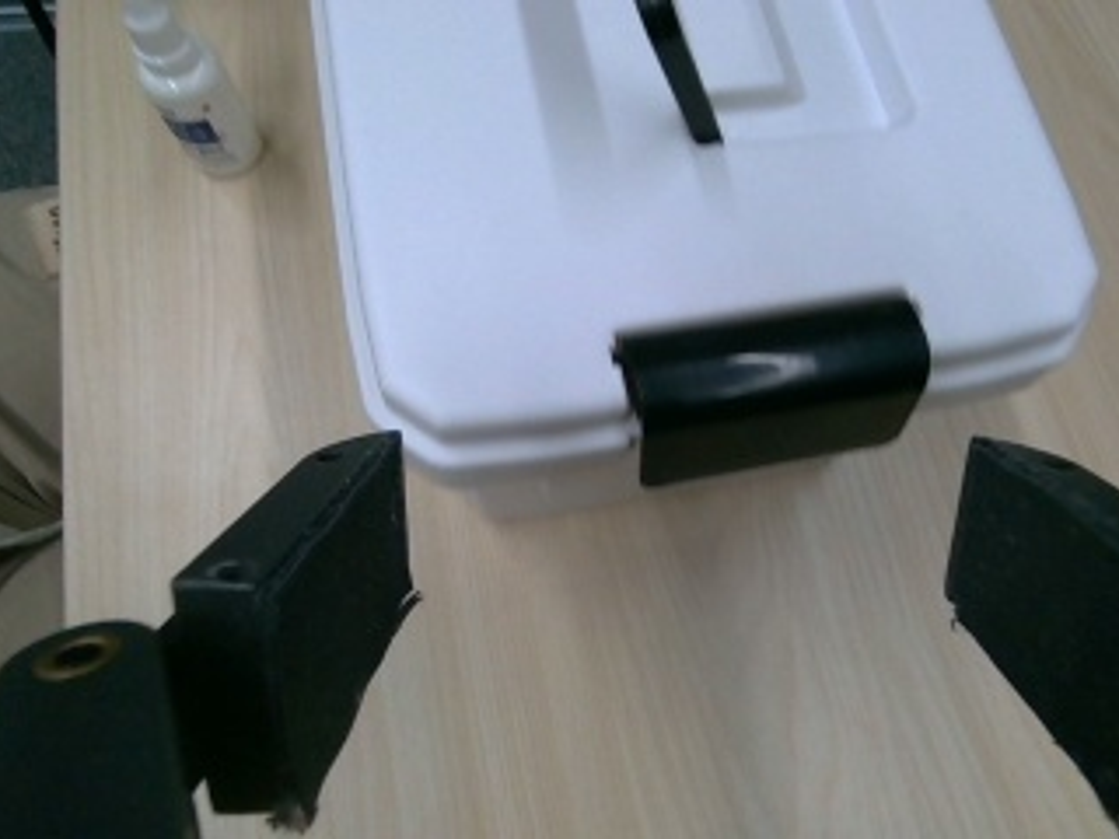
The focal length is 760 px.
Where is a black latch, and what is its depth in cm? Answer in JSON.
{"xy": [757, 393], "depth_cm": 16.5}
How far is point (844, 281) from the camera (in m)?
0.175
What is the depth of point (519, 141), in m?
0.179
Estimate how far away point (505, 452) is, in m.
0.165
